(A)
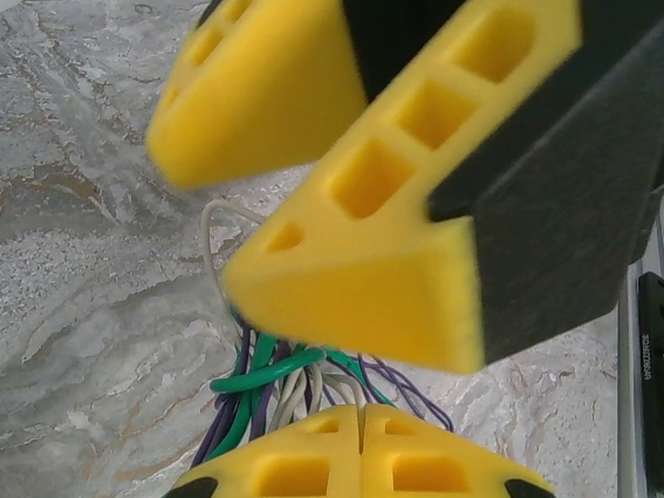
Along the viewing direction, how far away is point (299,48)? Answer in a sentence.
Point (299,48) is at a depth of 11 cm.
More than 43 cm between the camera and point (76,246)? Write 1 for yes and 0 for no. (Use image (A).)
0
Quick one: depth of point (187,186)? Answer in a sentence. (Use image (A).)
The photo places point (187,186) at a depth of 11 cm.
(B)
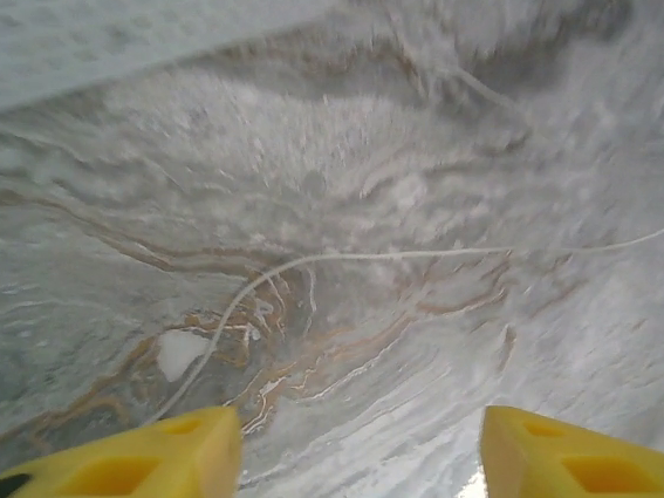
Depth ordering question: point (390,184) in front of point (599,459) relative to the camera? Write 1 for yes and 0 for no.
0
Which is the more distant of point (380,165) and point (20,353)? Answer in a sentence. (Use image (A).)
Of point (380,165) and point (20,353), the one sitting further away is point (20,353).
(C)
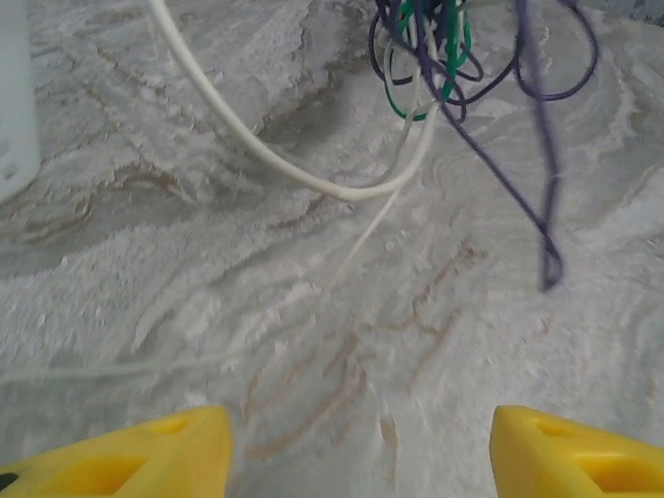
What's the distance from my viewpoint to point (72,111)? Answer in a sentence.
From the lens, point (72,111) is about 27 cm away.
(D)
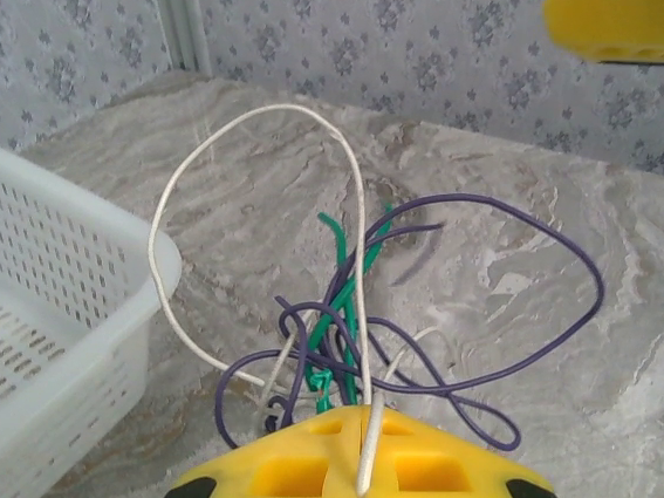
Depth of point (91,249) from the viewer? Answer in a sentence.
Along the camera's viewing axis, point (91,249) is 25 cm out.
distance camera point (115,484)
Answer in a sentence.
The depth of point (115,484) is 24 cm.
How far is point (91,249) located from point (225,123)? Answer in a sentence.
Measured point to point, point (91,249) and point (225,123) are 32 cm apart.
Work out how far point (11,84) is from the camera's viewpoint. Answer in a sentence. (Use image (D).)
Seen from the camera, point (11,84) lies at a depth of 49 cm.
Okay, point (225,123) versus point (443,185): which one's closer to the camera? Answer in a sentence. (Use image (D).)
Between point (443,185) and point (225,123), the nearer to the camera turns out to be point (443,185).
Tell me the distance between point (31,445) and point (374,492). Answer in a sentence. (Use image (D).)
Measured point to point, point (31,445) and point (374,492) are 19 cm apart.
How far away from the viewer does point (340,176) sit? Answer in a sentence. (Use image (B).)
Point (340,176) appears at a camera distance of 23 cm.
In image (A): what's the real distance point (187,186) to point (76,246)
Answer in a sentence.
Going straight from point (187,186) to point (76,246) covers 14 cm.
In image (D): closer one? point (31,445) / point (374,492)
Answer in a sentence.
In the comparison between point (31,445) and point (374,492), the closer to the camera is point (374,492).
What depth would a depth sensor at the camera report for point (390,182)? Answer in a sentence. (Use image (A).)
From where the picture was taken, point (390,182) is about 6 cm away.
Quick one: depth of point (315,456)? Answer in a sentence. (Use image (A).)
The camera's distance to point (315,456) comes out to 7 cm.
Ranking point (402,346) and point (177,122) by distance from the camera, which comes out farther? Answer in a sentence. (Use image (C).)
Between point (177,122) and point (402,346), the one that lies farther from the camera is point (177,122).
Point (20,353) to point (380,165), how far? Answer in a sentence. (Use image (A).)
The distance of point (20,353) from point (380,165) is about 19 cm.
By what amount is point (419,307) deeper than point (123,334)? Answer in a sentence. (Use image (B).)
Seen from the camera, point (419,307) lies further off than point (123,334) by about 4 cm.
